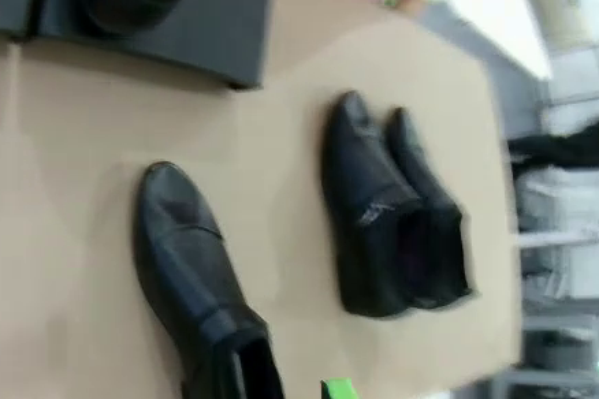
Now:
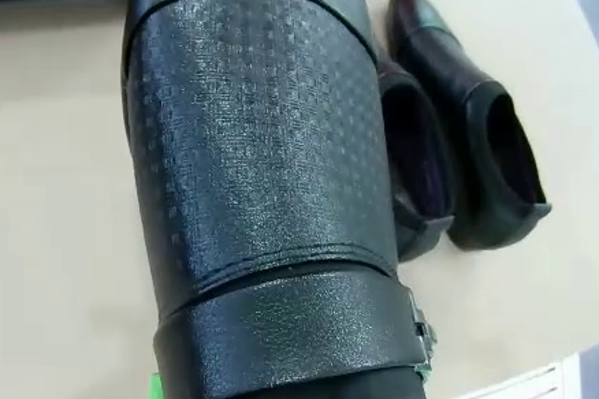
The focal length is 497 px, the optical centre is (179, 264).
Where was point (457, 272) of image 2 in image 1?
[394, 322]
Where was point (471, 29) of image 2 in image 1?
[427, 141]
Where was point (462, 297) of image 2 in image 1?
[395, 339]
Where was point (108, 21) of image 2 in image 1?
[207, 91]
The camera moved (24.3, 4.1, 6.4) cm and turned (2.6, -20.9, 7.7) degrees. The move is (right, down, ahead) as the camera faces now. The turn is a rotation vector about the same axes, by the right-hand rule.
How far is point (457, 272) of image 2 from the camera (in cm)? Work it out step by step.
In image 1: (394, 322)
Lens distortion: too large to triangulate
Depth by eye ≈ 41.0 cm
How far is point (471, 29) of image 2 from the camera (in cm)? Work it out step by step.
In image 1: (427, 141)
Lens distortion: too large to triangulate
Depth by eye ≈ 45.5 cm
